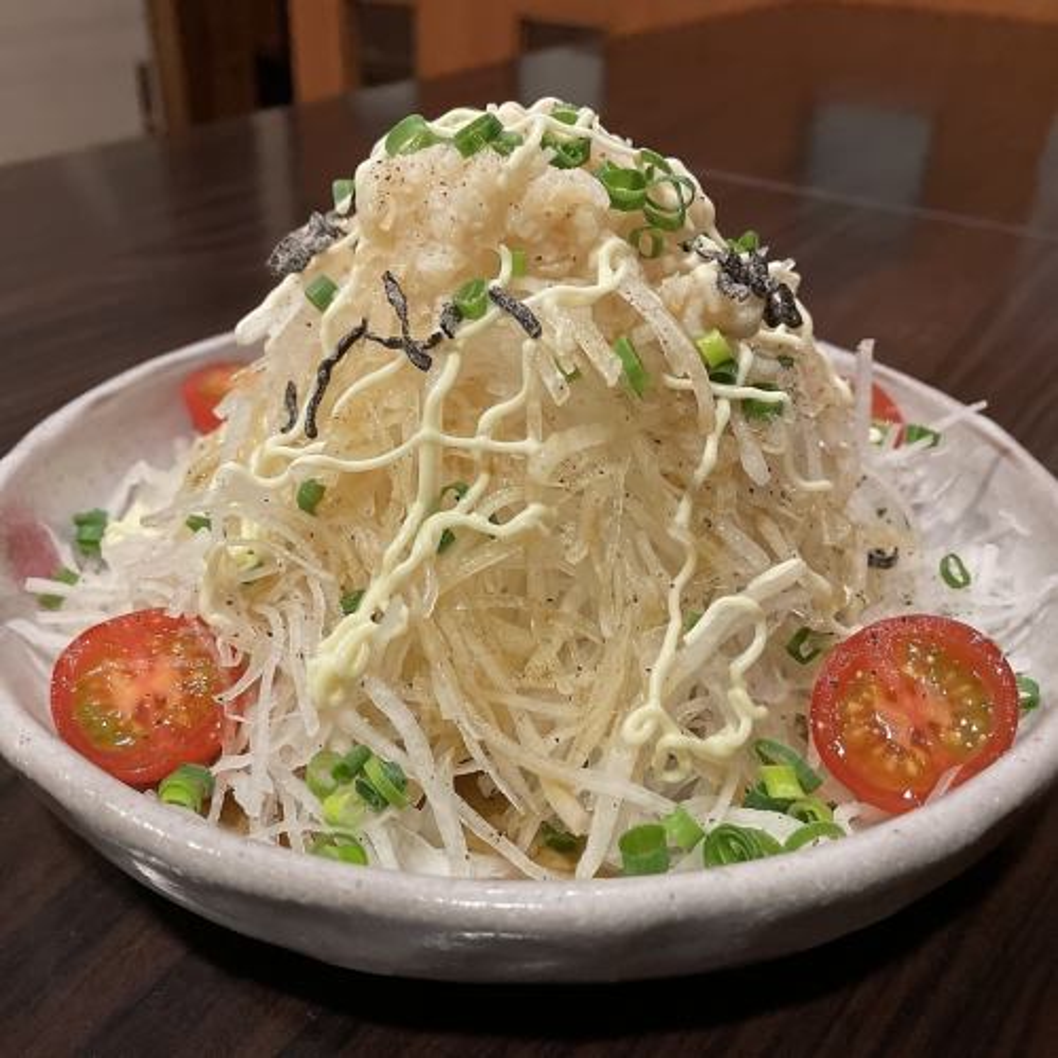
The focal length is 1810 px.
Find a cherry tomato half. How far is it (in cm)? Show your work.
Position in the image: (913, 707)
Edge pixels: (817, 748), (1008, 667)
Size in the image = sqrt((1008 - 817)^2 + (748 - 667)^2) = 207 px
True size ≈ 2.9 cm
Depth = focal length * true size / size in the image = 1810 * 2.9 / 207 = 25.4 cm
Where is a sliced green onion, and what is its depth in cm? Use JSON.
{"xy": [737, 845], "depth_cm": 23.0}
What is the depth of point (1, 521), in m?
0.28
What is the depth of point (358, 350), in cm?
25.9
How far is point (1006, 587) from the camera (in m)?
0.29
